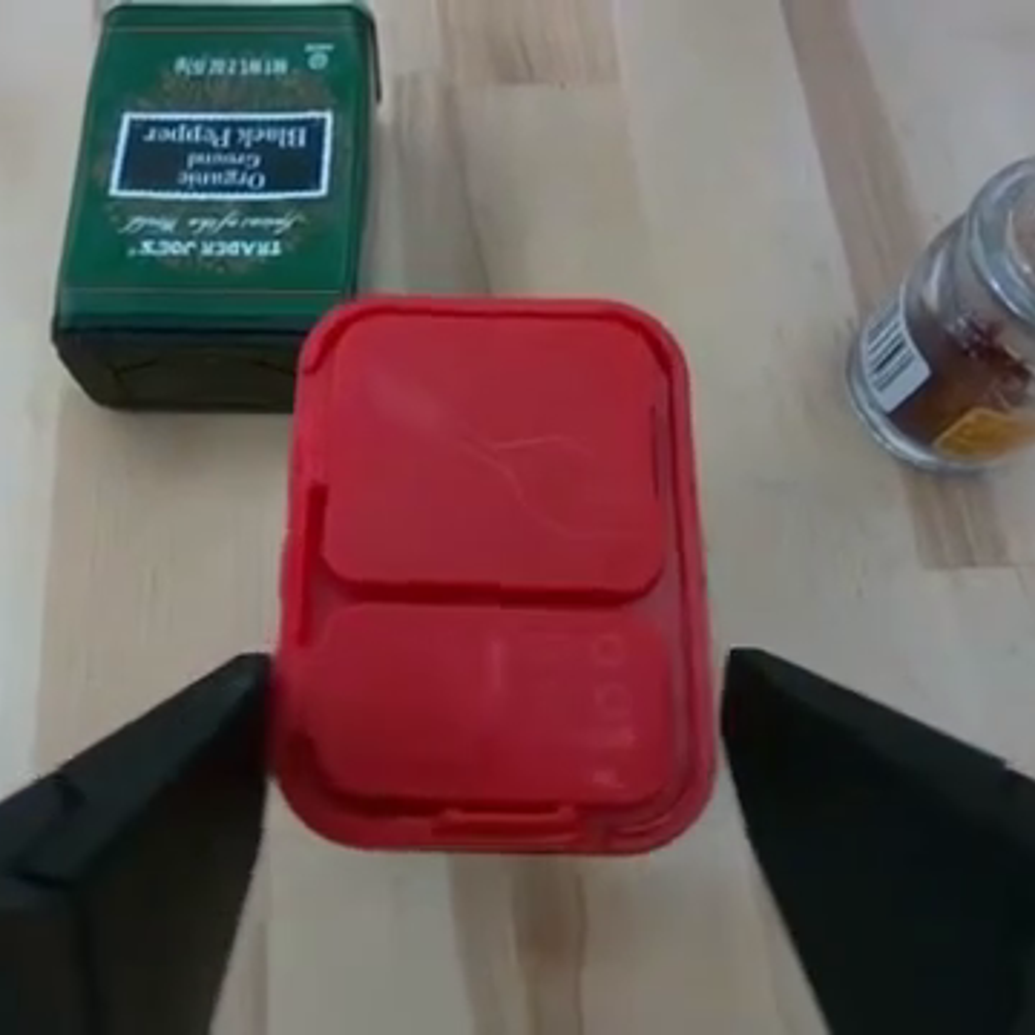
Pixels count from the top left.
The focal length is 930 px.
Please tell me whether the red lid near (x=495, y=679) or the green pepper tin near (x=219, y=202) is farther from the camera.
the green pepper tin
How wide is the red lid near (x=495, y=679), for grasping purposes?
about 1.8in
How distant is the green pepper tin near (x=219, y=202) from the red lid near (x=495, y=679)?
about 4.8in
